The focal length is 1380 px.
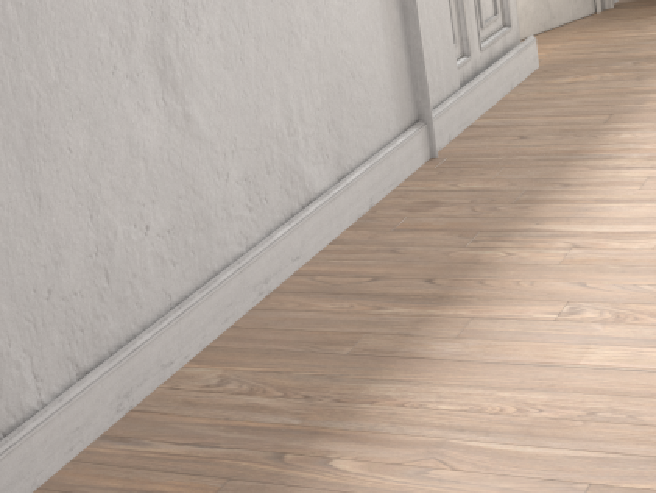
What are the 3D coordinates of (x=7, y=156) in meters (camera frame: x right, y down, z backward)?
(-0.67, -0.19, -2.85)

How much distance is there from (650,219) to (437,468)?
1.43m

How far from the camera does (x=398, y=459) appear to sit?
280 centimetres

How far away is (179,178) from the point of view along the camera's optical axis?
3.44 meters

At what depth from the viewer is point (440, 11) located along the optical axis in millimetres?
4948

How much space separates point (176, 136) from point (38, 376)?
77 centimetres

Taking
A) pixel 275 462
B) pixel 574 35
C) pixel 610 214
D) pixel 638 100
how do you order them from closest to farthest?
pixel 275 462
pixel 610 214
pixel 638 100
pixel 574 35

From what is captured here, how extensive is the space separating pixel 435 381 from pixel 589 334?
39cm

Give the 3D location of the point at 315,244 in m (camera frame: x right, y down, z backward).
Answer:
(-0.04, -0.01, -4.04)

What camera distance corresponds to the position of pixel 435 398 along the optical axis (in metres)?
3.04

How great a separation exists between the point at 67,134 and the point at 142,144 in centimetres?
29

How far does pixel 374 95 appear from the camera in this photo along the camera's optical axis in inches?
176

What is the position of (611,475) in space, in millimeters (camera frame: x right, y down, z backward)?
(527, 425, -2627)

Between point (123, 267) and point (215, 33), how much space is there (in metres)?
0.73

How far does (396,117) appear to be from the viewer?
15.1 ft

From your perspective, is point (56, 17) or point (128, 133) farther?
point (128, 133)

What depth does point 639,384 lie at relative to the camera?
2.96 meters

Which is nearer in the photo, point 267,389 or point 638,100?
point 267,389

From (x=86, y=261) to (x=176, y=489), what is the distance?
23.1 inches

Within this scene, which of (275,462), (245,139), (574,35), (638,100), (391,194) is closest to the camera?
(275,462)

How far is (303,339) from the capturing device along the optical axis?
11.4 feet

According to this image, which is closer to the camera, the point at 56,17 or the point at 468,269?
the point at 56,17

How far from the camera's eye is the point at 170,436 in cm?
306
